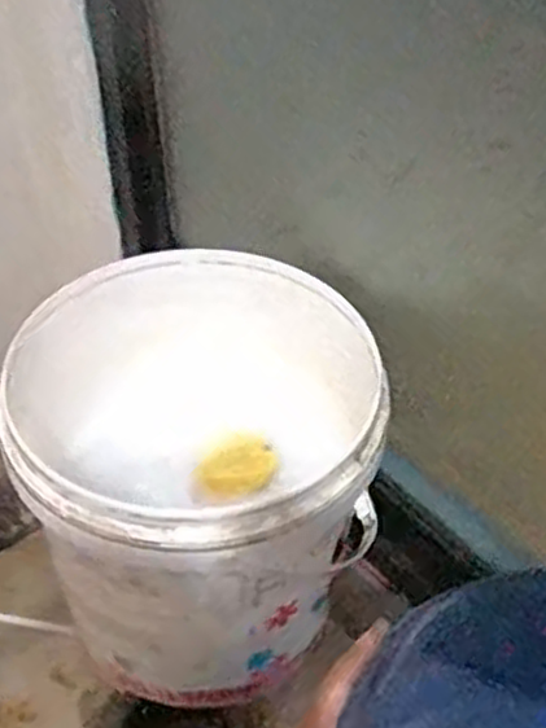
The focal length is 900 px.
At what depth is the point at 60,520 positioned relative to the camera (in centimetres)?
64.9

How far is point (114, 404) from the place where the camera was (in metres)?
0.859

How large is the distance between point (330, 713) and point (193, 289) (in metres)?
0.439

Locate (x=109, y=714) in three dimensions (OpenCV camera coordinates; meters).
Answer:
(-0.148, 0.316, 0.823)

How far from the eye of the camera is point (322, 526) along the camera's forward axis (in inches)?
26.53

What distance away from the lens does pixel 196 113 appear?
3.062 feet

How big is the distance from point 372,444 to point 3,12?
0.810 meters

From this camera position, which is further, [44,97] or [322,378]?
[44,97]

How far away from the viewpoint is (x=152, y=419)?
0.876 metres

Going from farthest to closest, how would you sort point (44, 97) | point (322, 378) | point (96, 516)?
point (44, 97) > point (322, 378) > point (96, 516)

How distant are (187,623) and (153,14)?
58.5 centimetres

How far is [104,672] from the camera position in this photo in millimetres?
847

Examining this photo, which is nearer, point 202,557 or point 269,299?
point 202,557

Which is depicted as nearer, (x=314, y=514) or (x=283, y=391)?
(x=314, y=514)

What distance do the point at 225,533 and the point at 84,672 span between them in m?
0.317

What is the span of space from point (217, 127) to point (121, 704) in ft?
1.875

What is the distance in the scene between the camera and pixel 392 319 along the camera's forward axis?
0.807 metres

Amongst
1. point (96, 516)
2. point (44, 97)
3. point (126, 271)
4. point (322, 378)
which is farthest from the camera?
point (44, 97)

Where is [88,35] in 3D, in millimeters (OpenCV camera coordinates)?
(-192, -344, 917)

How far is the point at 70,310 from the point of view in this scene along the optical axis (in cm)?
79.4

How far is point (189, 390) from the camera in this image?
885 mm

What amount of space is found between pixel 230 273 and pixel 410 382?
197mm

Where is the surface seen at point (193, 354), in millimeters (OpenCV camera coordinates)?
(-77, -10, 872)
